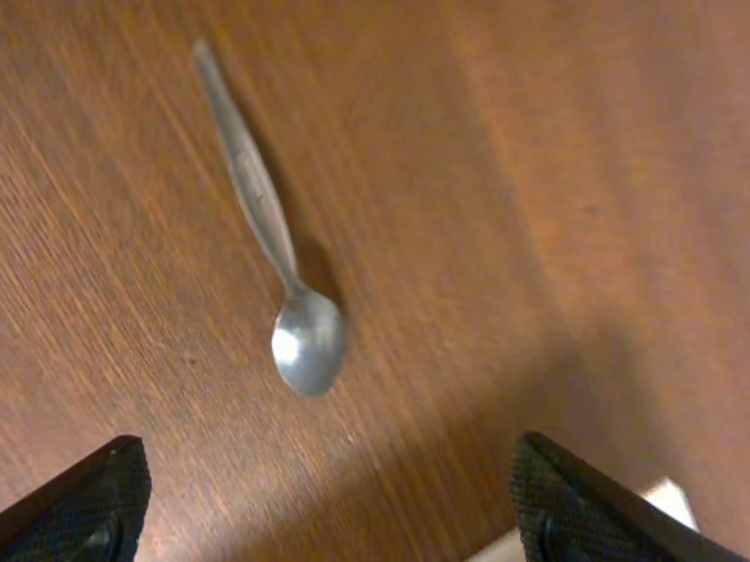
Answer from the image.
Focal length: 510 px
Suppose a robot drags the handle a little to the left. Relative to the image, is that toward the centre or away from the centre?
A) toward the centre
B) away from the centre
Answer: B)
If the image were rotated a full 360 degrees, which side would the handle be on, right or left?
A) right
B) left
Answer: B)
